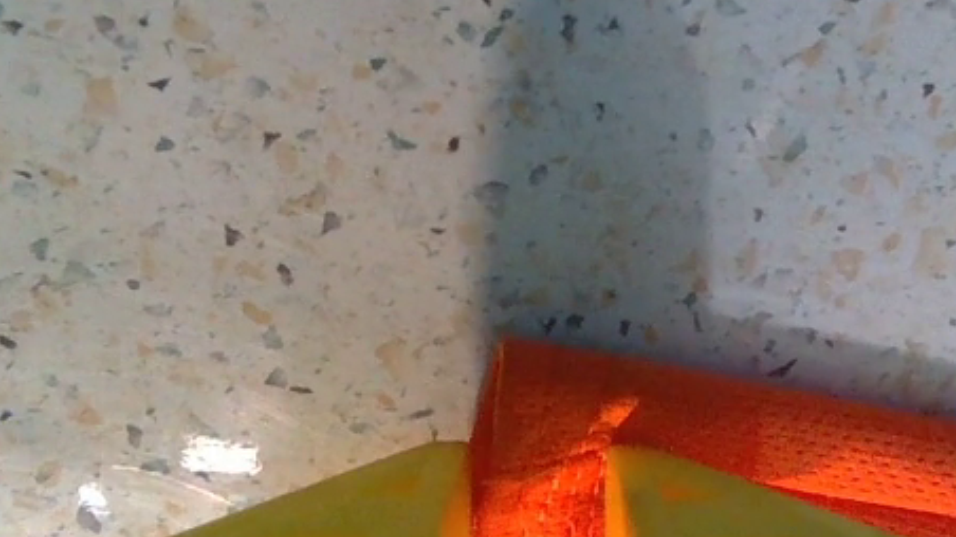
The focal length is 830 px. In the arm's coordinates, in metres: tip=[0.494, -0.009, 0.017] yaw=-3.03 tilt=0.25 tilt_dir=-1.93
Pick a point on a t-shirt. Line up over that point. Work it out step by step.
T-shirt: at (950, 474)
Spot straight below the gripper: (537, 489)
Offset right in the image ≈ 0.047 m
Offset up in the image ≈ 0.001 m
Image right, in the arm's axes = (cos(yaw), sin(yaw)) = (cos(-3.03), sin(-3.03)) = (-0.994, -0.111)
Image up, in the arm's axes = (-sin(yaw), cos(yaw)) = (0.111, -0.994)
Move = offset right * image right + offset up * image up = 0.047 * (-0.994, -0.111) + 0.001 * (0.111, -0.994) = (-0.047, -0.006) m
Target = tip + move = (0.494, -0.009) + (-0.047, -0.006) = (0.447, -0.015) m
Distance to move = sqrt((-0.047)^2 + (-0.006)^2) = 0.047 m
Lined up to begin with (within 0.02 m)? 0.047 >= 0.02, so no
